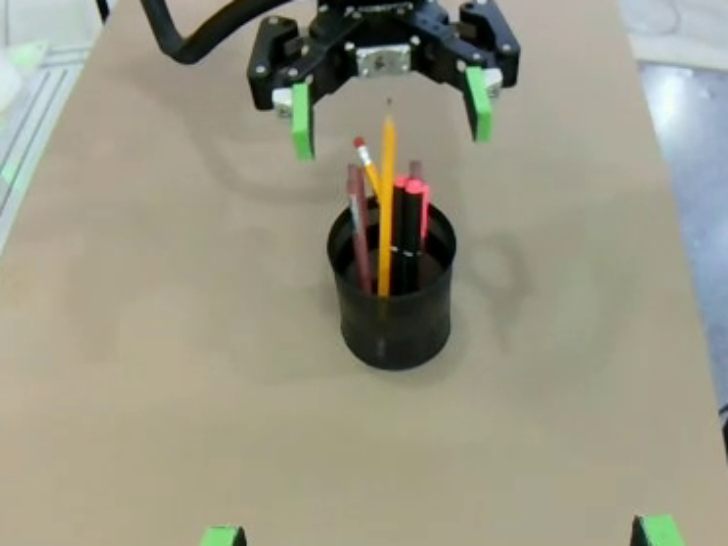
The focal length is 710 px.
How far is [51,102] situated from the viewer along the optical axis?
922 mm

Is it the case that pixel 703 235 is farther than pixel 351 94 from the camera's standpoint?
Yes

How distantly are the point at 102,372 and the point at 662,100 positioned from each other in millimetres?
2001

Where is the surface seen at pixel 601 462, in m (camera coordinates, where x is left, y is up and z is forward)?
(-0.163, -0.129, 0.457)

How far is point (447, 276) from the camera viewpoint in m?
0.452

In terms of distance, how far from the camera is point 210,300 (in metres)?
0.554

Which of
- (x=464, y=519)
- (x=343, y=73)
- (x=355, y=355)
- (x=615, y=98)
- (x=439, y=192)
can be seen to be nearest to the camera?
(x=343, y=73)

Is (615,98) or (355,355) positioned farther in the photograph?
(615,98)

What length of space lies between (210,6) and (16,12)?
619 mm

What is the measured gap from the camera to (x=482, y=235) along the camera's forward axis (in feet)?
1.883

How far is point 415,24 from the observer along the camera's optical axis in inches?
15.60

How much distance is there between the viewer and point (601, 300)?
53.2cm

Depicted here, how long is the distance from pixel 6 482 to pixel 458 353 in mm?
356

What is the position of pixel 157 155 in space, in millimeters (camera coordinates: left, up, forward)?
(196, 113, 651)

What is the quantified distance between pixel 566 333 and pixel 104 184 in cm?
43.1

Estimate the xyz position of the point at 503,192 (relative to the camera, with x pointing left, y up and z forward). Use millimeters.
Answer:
(-119, 70, 599)

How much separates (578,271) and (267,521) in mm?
306

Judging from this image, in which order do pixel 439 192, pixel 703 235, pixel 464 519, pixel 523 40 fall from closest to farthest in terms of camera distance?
1. pixel 464 519
2. pixel 439 192
3. pixel 523 40
4. pixel 703 235

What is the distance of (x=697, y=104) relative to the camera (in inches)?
80.27

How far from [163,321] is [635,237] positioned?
390 millimetres

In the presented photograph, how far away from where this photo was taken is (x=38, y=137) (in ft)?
2.892

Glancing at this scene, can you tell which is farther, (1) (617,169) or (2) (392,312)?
(1) (617,169)

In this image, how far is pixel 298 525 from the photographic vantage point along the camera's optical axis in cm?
44.8
